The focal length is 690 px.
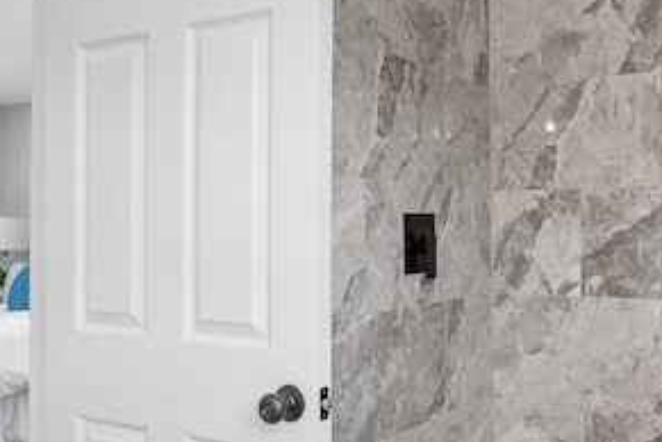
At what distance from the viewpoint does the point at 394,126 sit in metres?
1.88

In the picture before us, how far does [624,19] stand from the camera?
201 cm

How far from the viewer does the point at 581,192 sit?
6.83ft

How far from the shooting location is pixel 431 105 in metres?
2.02

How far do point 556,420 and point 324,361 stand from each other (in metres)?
1.09

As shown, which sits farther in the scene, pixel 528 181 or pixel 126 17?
pixel 528 181

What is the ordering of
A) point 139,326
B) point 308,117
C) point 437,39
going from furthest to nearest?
point 437,39 → point 139,326 → point 308,117

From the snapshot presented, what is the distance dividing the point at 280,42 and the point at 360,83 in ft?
1.14

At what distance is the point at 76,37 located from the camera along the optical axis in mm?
1854

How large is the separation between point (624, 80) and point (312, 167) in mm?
1145

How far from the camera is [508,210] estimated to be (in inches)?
88.1

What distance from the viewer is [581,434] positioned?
6.69 ft

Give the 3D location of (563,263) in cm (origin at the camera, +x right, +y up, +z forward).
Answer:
(74, -13, 211)

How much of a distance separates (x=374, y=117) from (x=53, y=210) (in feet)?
2.66

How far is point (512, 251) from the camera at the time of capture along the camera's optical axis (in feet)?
7.29

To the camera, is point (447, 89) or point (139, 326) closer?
point (139, 326)

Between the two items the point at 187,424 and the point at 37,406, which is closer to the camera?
the point at 187,424

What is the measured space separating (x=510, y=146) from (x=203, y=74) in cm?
107

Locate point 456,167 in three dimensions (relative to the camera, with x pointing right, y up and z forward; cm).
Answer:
(39, 16, 211)

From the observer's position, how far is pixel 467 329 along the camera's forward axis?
214 cm

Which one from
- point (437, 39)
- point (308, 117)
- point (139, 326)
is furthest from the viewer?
point (437, 39)

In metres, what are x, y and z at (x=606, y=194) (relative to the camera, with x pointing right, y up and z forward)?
(0.85, 0.09, 2.02)

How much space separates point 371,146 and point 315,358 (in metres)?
0.62
